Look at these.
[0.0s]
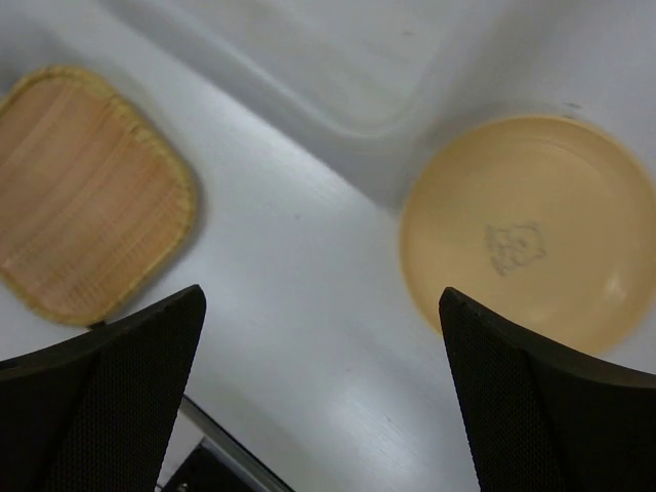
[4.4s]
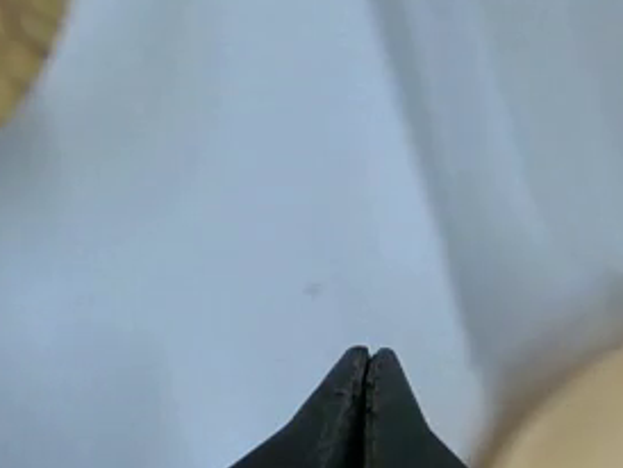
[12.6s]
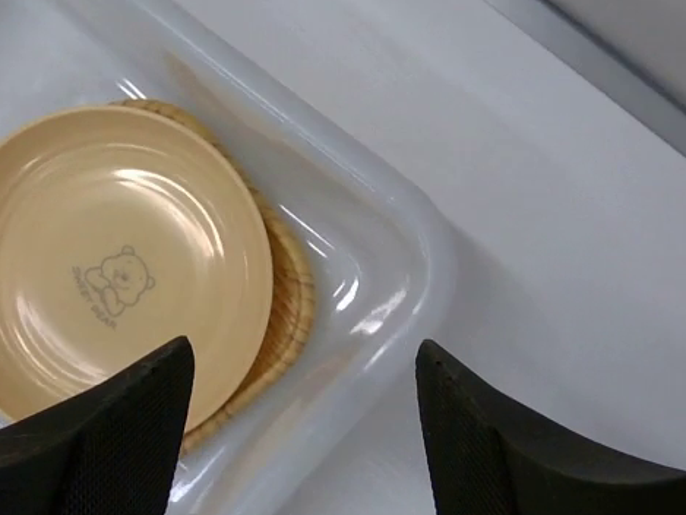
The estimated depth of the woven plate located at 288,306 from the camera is 33.3 cm.
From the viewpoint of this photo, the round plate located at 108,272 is 33.5 cm away.
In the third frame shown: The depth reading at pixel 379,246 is 34.4 cm.
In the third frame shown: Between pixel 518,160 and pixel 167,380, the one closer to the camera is pixel 167,380.
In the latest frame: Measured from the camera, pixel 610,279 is 34.6 cm away.
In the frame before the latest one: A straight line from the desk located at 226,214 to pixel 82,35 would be 6.9 cm long.
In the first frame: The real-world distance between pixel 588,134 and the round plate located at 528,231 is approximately 8.5 cm.
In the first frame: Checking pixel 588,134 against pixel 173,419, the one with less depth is pixel 173,419.
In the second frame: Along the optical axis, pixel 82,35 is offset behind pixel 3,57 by 8.4 cm.
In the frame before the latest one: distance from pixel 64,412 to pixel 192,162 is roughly 8.6 cm
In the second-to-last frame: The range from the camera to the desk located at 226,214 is 29.1 cm.
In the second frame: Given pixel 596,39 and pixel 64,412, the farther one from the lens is pixel 64,412.
